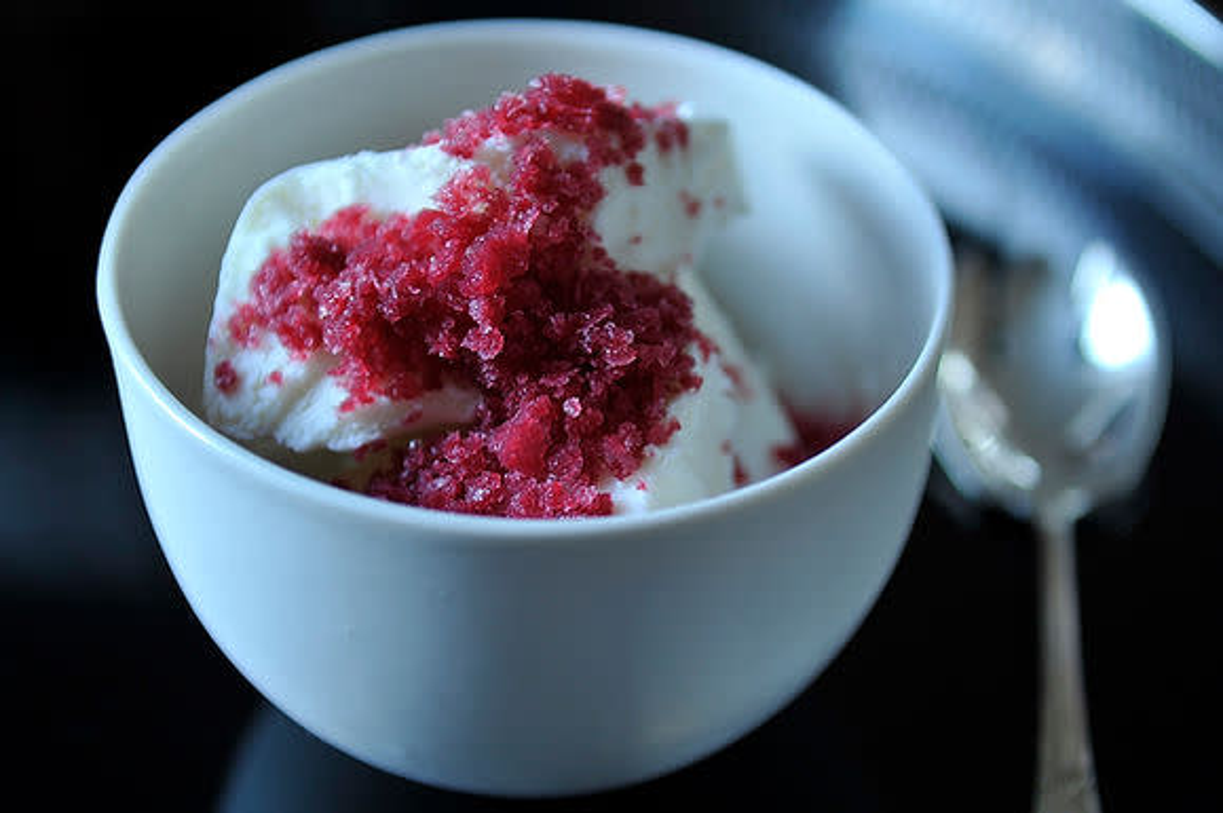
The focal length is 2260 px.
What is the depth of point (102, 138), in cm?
35.8
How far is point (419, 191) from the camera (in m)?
0.265
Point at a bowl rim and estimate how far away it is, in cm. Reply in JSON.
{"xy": [514, 524], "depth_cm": 22.4}
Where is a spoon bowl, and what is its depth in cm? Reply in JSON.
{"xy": [1052, 383], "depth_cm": 33.7}
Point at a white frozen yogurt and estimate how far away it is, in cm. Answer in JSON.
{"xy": [626, 233], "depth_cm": 27.2}
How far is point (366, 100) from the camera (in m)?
0.297
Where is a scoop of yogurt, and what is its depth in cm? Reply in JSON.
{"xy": [459, 338], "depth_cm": 25.6}
